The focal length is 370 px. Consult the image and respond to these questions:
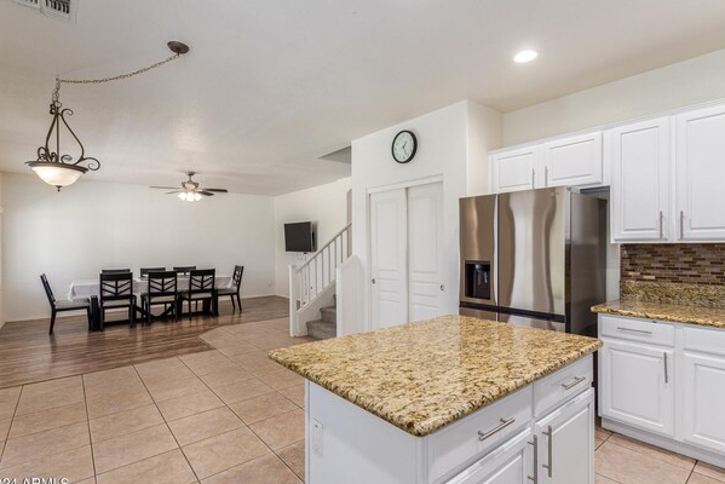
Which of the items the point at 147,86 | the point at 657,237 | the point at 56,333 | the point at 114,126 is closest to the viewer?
the point at 657,237

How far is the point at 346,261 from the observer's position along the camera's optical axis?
15.2 feet

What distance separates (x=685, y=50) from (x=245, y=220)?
29.0ft

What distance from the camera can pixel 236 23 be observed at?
2299 millimetres

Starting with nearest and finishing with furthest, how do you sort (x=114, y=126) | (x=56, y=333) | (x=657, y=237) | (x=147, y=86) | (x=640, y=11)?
(x=640, y=11) < (x=657, y=237) < (x=147, y=86) < (x=114, y=126) < (x=56, y=333)

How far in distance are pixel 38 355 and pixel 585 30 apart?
21.8 feet

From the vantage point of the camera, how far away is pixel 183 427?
2862mm

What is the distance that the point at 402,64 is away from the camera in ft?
9.22

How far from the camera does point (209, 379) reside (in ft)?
12.7

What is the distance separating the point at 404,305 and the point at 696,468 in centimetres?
259

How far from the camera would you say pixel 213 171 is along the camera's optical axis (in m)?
6.68

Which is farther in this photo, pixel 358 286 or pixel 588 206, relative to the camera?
pixel 358 286

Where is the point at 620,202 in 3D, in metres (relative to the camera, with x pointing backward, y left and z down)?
(-2.71, -1.91, -0.29)

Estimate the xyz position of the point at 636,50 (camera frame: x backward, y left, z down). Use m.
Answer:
(-2.60, -1.93, -1.35)

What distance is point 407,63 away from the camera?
2.79m

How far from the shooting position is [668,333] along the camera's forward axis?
90.9 inches

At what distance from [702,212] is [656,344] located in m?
0.91

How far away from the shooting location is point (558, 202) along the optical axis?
2600 millimetres

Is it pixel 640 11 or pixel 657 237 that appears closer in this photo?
pixel 640 11

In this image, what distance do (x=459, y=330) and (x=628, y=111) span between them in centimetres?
249

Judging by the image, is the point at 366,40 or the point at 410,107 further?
the point at 410,107

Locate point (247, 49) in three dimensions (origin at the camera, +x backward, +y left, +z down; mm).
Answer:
(-2587, 781, -1316)

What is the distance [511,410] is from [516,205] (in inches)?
75.6
